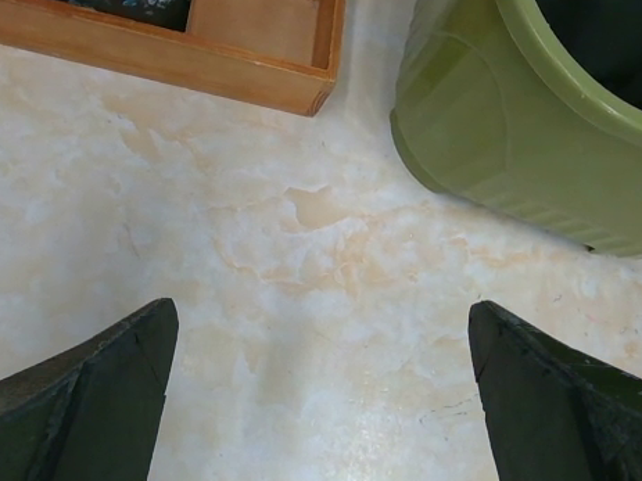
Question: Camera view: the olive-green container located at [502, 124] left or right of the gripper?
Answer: Right

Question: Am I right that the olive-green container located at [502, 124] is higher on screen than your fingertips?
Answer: Yes

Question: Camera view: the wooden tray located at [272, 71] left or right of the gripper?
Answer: Left

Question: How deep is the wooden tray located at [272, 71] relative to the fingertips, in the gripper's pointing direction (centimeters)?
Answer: 19.8 centimeters

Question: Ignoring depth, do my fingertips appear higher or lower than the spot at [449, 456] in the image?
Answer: Higher

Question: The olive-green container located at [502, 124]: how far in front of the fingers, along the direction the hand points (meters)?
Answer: 0.138 meters

